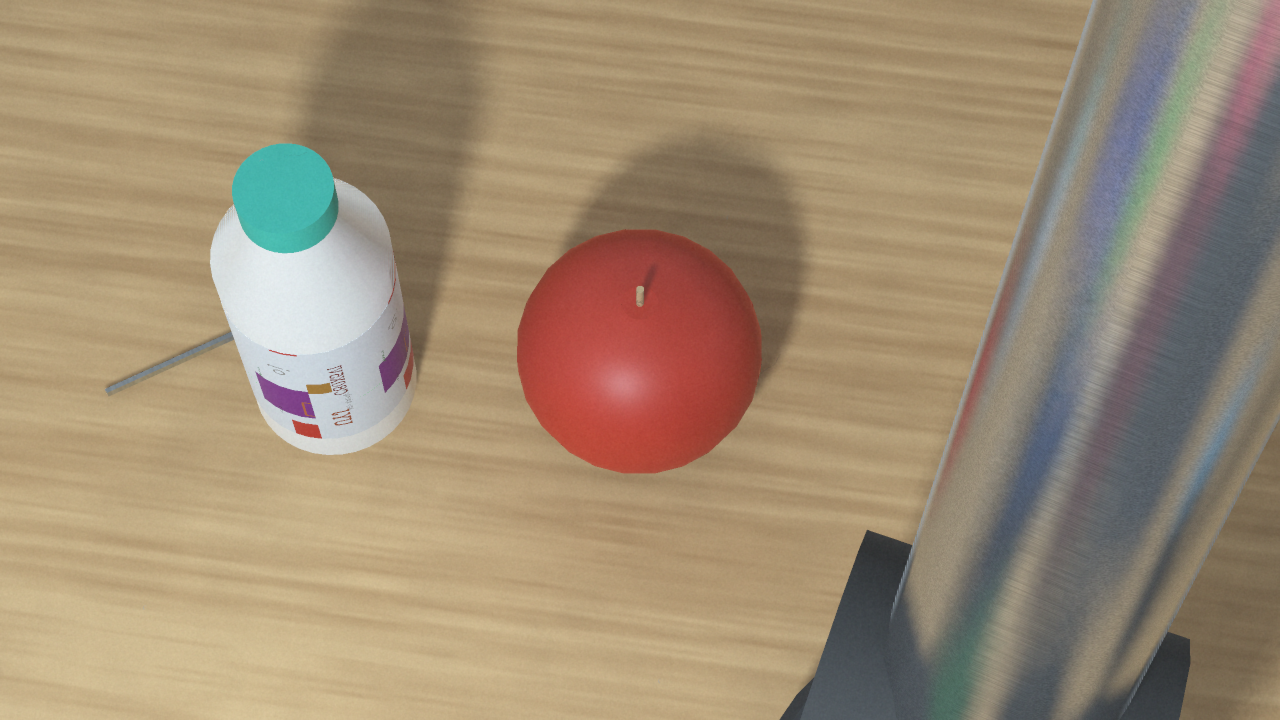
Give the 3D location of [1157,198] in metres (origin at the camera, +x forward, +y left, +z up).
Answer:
(0.437, -0.094, 0.029)

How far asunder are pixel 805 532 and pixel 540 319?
0.392 ft

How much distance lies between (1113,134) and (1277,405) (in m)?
0.087

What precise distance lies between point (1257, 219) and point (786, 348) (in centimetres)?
41.7

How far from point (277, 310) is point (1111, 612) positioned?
0.293m

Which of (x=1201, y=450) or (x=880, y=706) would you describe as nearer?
(x=1201, y=450)

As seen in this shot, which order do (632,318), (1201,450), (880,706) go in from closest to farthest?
(1201,450) → (880,706) → (632,318)

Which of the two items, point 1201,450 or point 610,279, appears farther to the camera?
point 610,279

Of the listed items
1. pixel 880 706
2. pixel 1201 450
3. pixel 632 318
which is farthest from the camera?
pixel 632 318

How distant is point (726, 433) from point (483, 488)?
89 millimetres

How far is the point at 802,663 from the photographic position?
0.798 m

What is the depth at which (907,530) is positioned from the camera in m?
0.817

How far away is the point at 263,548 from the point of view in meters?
0.813

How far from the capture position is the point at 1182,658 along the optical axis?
64.0cm

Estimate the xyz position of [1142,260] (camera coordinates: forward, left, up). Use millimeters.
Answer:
(451, -94, 19)

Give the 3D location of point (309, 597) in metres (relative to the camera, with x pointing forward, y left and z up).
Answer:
(0.806, 0.111, -0.079)

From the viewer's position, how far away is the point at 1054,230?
471 mm

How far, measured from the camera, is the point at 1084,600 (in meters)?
0.543

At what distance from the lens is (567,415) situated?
2.544 feet

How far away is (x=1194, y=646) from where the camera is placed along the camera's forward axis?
2.628 ft

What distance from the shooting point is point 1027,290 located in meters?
0.490

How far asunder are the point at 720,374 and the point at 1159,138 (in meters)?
0.353
